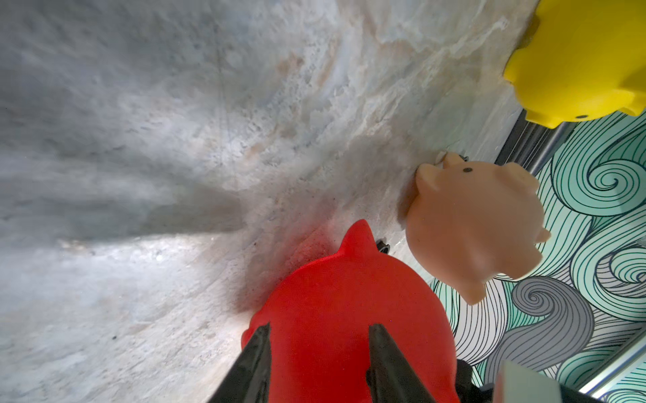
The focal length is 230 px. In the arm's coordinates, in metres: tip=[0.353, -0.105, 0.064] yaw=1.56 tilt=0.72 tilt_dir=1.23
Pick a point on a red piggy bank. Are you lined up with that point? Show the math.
Red piggy bank: pixel (349, 314)
Where the gripper would land if lowered straight down: (257, 251)
Error right in the picture ≈ 0.018 m
Error up in the picture ≈ -0.009 m
Picture right, in the arm's axes = (cos(yaw), sin(yaw)) = (cos(1.56), sin(1.56)) = (0.011, 1.000)
Picture up, in the arm's axes = (-sin(yaw), cos(yaw)) = (-1.000, 0.011)
Move = error right × picture right + error up × picture up = 0.018 × (0.011, 1.000) + (-0.009) × (-1.000, 0.011) = (0.009, 0.018) m
New position = tip + move = (0.353, -0.105) + (0.009, 0.018) = (0.362, -0.087) m
Length of the move = √(0.009² + 0.018²) = 0.02012 m
Lined up (within 0.02 m)? 0.02012 ≥ 0.02, so no
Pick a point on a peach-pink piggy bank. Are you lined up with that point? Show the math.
Peach-pink piggy bank: pixel (471, 224)
Where the gripper would land if lowered straight down: (257, 251)
Error right in the picture ≈ 0.156 m
Error up in the picture ≈ -0.029 m, ignoring height (the point only appears above the landing spot because of the viewpoint)
Picture right, in the arm's axes = (cos(yaw), sin(yaw)) = (cos(1.56), sin(1.56)) = (0.011, 1.000)
Picture up, in the arm's axes = (-sin(yaw), cos(yaw)) = (-1.000, 0.011)
Move = error right × picture right + error up × picture up = 0.156 × (0.011, 1.000) + (-0.029) × (-1.000, 0.011) = (0.031, 0.156) m
New position = tip + move = (0.353, -0.105) + (0.031, 0.156) = (0.384, 0.051) m
Length of the move = √(0.031² + 0.156²) = 0.159 m
Lined up (within 0.02 m)? 0.159 ≥ 0.02, so no
